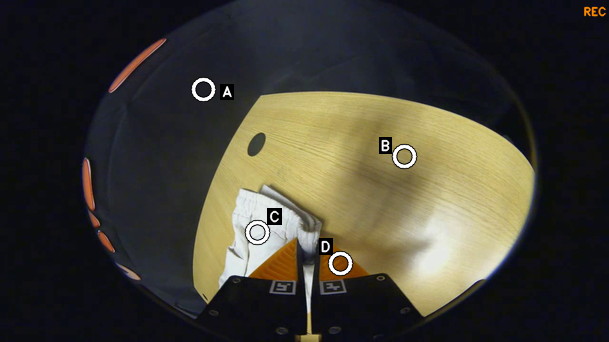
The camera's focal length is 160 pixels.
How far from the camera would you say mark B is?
140 millimetres
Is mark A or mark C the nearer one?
Mark C
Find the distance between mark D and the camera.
90 millimetres
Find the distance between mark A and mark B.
450 millimetres
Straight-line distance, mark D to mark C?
143 millimetres
